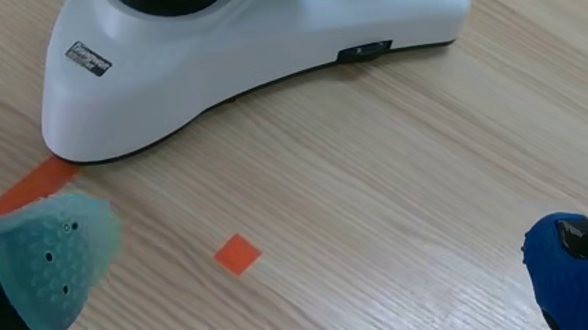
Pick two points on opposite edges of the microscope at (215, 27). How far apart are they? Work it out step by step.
Physical size ≈ 26.4 cm
Edge pixels: (55, 27), (459, 27)
Size in pixels = 459 - 55 = 404 px
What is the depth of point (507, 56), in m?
0.427
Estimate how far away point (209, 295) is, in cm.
28.9
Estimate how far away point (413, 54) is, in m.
0.408
